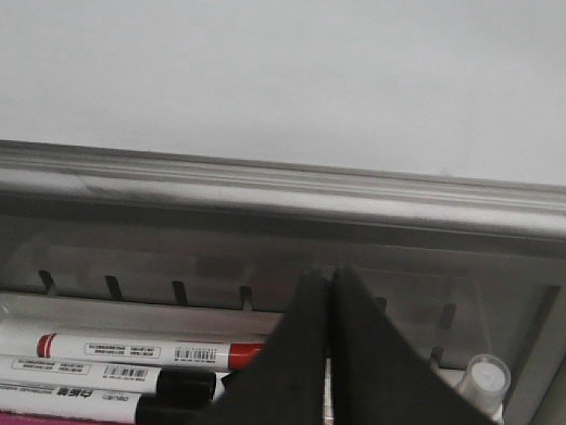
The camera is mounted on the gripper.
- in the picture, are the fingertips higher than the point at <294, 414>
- Yes
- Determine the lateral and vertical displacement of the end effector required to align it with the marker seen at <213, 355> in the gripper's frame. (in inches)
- Left: 2.7 in, down: 5.7 in
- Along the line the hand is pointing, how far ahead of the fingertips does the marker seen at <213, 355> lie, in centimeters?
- ~15.7 cm
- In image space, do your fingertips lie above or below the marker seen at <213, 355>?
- Above
